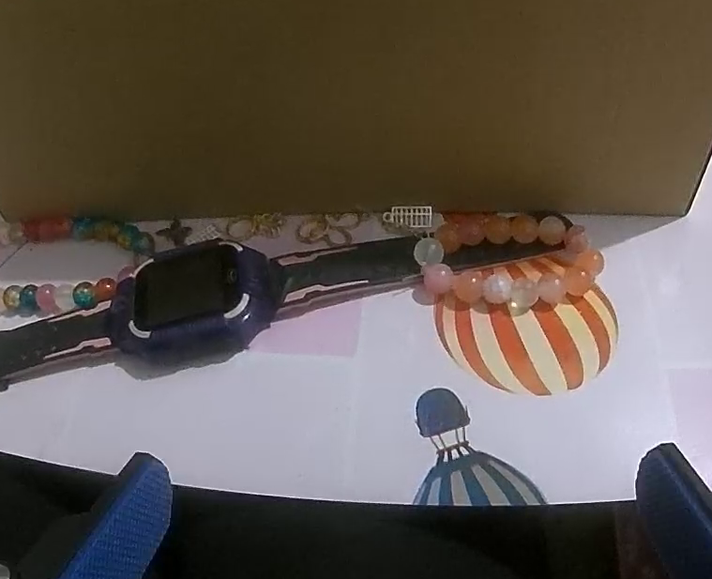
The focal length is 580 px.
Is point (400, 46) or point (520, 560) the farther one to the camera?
point (400, 46)

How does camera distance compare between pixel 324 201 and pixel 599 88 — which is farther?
pixel 324 201

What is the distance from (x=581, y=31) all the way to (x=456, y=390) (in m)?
0.113

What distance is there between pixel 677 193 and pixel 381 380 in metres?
0.131

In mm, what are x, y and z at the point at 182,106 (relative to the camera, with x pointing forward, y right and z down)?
(181, -59, -61)

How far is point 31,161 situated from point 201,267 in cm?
9.2

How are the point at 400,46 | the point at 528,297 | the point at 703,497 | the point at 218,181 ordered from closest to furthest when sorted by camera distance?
the point at 703,497, the point at 400,46, the point at 528,297, the point at 218,181

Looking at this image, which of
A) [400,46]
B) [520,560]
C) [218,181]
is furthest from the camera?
[218,181]

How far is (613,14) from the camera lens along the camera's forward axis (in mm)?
140

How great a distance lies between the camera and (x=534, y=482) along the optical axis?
14.7 cm

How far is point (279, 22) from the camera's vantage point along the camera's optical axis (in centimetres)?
15.4

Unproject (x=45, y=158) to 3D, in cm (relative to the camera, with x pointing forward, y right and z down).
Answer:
(20.3, -12.4, -5.2)

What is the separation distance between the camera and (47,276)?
0.215 meters

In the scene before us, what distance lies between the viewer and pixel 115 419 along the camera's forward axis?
17.3cm

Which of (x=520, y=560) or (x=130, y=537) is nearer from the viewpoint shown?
(x=130, y=537)

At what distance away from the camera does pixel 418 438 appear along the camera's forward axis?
0.159 m

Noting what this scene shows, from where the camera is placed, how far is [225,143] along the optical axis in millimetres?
193

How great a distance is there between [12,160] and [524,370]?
0.211 meters

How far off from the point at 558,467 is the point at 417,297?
0.072 metres

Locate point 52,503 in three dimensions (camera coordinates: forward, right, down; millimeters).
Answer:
(154, -96, 66)

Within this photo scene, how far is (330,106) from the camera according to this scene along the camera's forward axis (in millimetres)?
179

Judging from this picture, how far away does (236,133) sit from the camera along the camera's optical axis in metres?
0.190

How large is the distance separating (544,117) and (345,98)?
0.211ft
